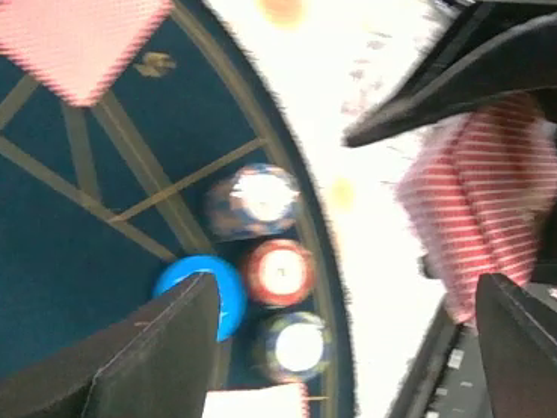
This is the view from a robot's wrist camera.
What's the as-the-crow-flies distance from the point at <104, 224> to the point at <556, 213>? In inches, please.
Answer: 9.0 in
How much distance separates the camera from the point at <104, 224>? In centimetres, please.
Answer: 35.6 cm
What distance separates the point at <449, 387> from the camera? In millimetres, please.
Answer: 475 mm
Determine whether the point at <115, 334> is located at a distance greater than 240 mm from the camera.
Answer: No
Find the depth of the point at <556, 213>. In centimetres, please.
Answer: 25.0 cm
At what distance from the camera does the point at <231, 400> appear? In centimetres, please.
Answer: 37.7 cm
